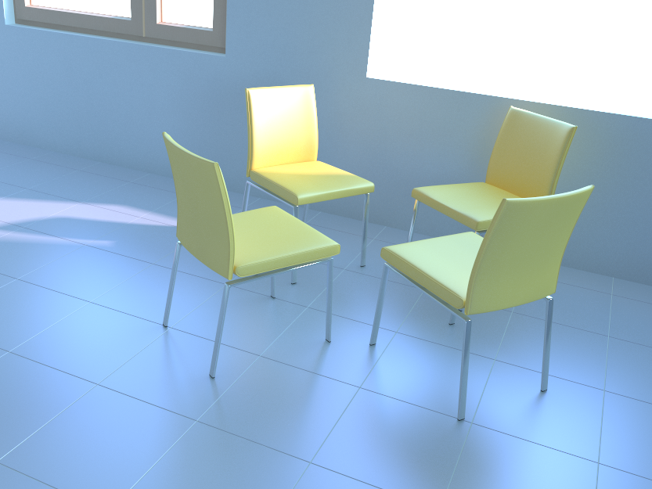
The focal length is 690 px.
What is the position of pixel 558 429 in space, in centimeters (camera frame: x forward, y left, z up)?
(209, -69, -55)

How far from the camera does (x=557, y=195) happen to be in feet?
6.18

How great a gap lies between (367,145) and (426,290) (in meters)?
1.38

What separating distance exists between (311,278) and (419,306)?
18.1 inches

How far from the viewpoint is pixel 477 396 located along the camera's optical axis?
7.24 ft

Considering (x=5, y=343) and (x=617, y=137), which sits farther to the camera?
(x=617, y=137)

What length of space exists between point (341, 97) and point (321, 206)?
58 cm

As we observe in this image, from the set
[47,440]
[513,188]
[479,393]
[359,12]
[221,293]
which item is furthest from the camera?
[359,12]

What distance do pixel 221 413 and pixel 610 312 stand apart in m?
1.66

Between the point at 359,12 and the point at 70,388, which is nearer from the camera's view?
the point at 70,388

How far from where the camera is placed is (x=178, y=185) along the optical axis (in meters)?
2.18

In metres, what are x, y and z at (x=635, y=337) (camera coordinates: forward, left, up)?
(2.64, -1.15, -0.35)

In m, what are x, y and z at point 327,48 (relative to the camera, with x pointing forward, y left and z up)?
(3.27, -0.01, 0.92)

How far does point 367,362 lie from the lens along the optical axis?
2326 mm

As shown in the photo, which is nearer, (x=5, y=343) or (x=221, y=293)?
(x=5, y=343)

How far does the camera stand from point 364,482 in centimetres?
181

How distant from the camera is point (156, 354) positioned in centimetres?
226

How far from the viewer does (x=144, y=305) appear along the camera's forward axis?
254 cm

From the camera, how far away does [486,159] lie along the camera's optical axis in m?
3.16

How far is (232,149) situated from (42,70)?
1301 millimetres

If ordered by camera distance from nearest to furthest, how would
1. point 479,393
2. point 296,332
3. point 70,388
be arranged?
point 70,388 → point 479,393 → point 296,332

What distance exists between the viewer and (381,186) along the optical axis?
134 inches

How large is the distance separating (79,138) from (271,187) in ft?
5.88
